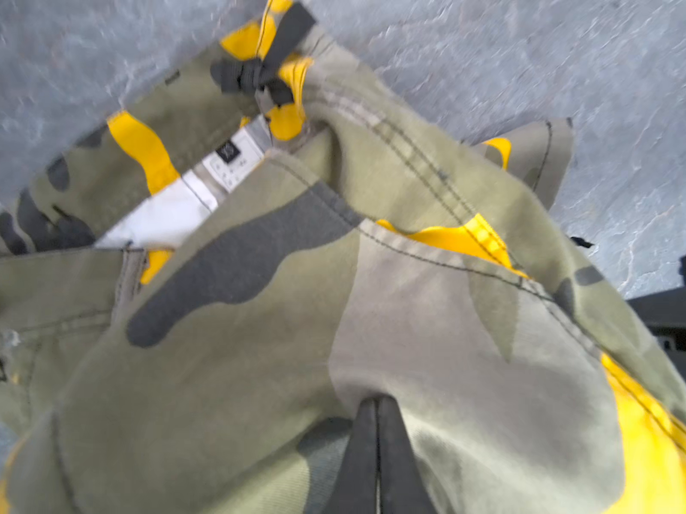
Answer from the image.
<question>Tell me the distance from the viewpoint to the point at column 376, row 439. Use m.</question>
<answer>Roughly 0.075 metres.</answer>
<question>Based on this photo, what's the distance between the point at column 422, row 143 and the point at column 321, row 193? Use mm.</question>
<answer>I'd say 43 millimetres.</answer>
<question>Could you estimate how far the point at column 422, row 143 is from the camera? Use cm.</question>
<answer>Its depth is about 11.0 centimetres.</answer>
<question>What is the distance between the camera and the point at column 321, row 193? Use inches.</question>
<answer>Somewhere near 4.5 inches.</answer>
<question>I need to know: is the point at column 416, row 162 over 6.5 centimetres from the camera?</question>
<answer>yes</answer>
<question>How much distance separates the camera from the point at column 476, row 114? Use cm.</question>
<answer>I'd say 23.6 centimetres.</answer>
